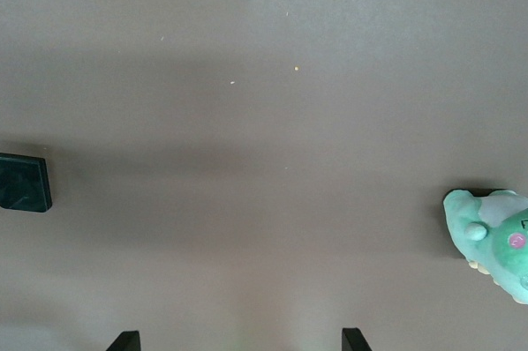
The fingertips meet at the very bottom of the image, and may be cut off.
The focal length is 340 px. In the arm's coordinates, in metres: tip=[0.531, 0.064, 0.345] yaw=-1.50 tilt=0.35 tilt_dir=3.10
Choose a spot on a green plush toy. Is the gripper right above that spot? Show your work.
Green plush toy: pixel (496, 229)
Spot straight below the gripper: (263, 142)
Offset right in the picture ≈ 0.285 m
Offset up in the picture ≈ -0.077 m
Picture right, in the arm's axes = (cos(yaw), sin(yaw)) = (cos(-1.50), sin(-1.50)) = (0.071, -0.997)
Picture up, in the arm's axes = (-sin(yaw), cos(yaw)) = (0.997, 0.071)
Move = offset right × picture right + offset up × picture up = 0.285 × (0.071, -0.997) + (-0.077) × (0.997, 0.071) = (-0.057, -0.290) m
New position = tip + move = (0.531, 0.064) + (-0.057, -0.290) = (0.474, -0.226) m
Length of the move = √((-0.057)² + (-0.290)²) = 0.296 m
Lined up (within 0.02 m)? 0.296 ≥ 0.02, so no
